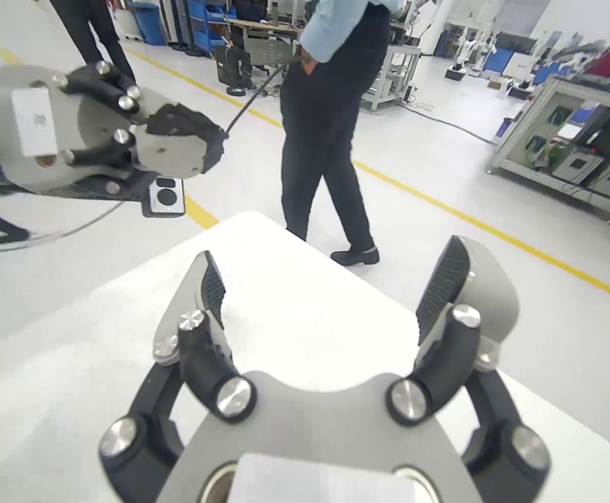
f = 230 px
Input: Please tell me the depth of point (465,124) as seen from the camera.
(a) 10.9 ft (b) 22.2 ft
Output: a
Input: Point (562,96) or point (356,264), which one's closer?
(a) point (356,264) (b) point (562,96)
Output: a
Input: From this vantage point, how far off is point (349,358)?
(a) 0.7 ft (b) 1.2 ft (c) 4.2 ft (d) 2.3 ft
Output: b
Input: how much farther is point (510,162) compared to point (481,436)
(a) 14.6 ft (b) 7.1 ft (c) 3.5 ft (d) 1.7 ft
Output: b
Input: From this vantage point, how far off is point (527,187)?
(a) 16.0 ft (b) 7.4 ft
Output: b
